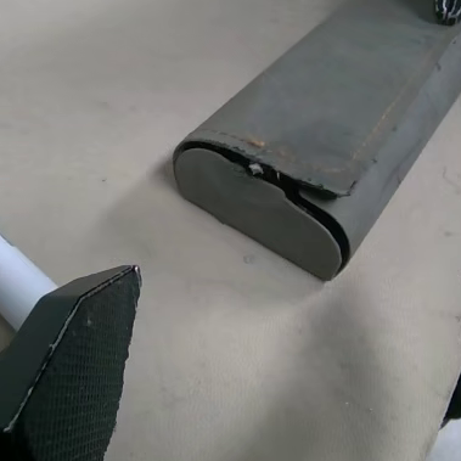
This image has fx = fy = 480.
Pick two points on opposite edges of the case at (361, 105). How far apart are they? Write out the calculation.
Physical size ≈ 5.2 cm
Edge pixels: (283, 54), (423, 147)
Size in the image = √((423 − 283)² + (147 − 54)²) = 168 px
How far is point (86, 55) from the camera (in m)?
0.16
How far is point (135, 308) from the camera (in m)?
0.10
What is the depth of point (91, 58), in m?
0.16
